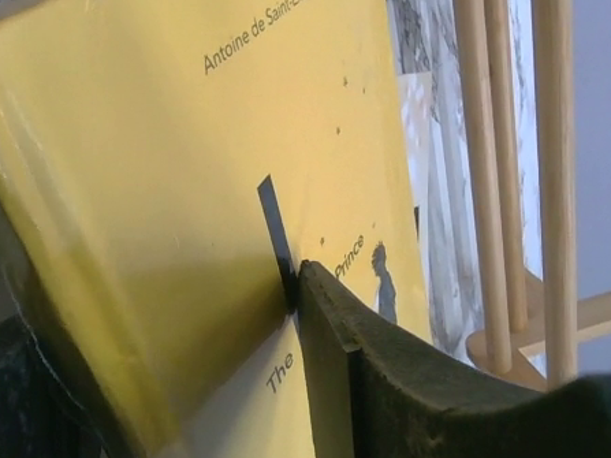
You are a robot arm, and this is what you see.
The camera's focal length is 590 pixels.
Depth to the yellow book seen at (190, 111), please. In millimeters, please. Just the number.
103

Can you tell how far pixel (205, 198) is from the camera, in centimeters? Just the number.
10.9

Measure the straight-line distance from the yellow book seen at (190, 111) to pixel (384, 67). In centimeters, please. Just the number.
9.8

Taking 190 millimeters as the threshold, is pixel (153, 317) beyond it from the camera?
no

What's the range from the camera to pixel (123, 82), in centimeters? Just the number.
8.8

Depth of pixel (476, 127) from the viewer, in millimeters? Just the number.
347

